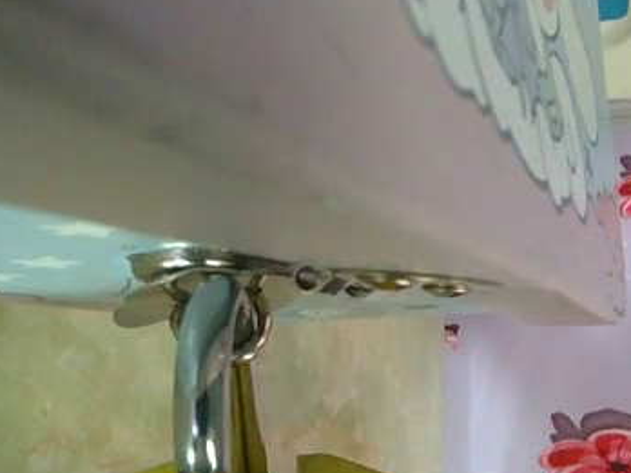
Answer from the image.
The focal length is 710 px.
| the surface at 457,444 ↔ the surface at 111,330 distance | 22.2 in |
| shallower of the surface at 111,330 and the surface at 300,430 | the surface at 111,330 |
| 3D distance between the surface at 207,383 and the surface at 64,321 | 3.2 in |
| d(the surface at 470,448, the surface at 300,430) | 17.1 in |
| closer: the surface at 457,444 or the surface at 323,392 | the surface at 323,392 |
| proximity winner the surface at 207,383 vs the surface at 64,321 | the surface at 207,383 |
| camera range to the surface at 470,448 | 25.8 in |
